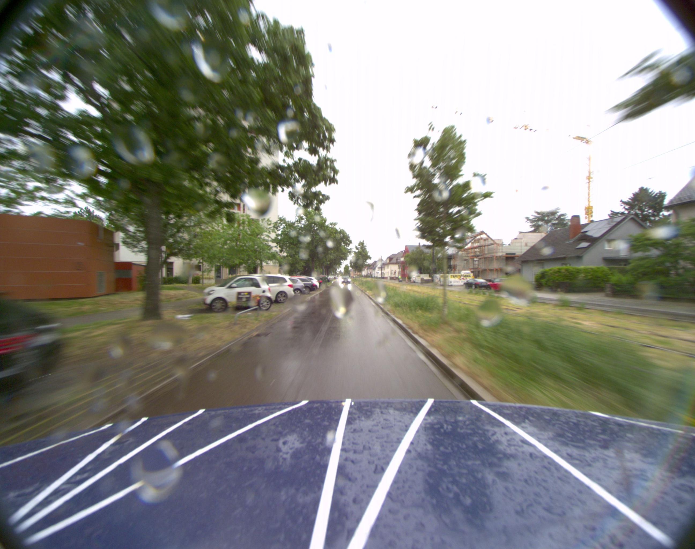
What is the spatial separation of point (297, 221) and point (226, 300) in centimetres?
2591

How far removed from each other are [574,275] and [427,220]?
24074 mm

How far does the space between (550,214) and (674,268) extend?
6132 centimetres

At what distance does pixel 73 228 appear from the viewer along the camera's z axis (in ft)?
34.2

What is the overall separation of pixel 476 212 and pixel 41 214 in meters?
24.5

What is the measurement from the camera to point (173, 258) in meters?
33.0

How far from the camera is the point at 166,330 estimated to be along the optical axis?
20.3 ft

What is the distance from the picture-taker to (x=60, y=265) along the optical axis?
33.6 feet

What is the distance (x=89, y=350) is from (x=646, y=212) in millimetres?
84858

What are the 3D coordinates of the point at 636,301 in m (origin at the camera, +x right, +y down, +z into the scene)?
(19.09, 1.61, 16.22)

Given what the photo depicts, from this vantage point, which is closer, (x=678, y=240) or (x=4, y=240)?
(x=4, y=240)

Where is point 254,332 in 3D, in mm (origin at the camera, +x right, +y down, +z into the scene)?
(-2872, 1681, 7463)

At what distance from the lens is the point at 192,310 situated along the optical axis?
10.9 meters

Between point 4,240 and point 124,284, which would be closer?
point 4,240

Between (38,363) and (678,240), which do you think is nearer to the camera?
(38,363)

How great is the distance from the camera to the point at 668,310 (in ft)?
41.1

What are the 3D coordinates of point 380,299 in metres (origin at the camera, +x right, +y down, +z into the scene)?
(1.83, 1.32, 14.32)

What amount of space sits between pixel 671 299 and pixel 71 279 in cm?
3176

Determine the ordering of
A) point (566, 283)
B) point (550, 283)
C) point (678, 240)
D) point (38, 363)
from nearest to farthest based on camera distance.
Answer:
point (38, 363)
point (678, 240)
point (566, 283)
point (550, 283)

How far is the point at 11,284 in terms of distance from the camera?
31.4 feet

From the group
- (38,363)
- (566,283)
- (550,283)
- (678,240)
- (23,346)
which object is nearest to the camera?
(23,346)

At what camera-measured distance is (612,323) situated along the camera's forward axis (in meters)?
8.89

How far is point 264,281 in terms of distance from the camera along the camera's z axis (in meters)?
11.0
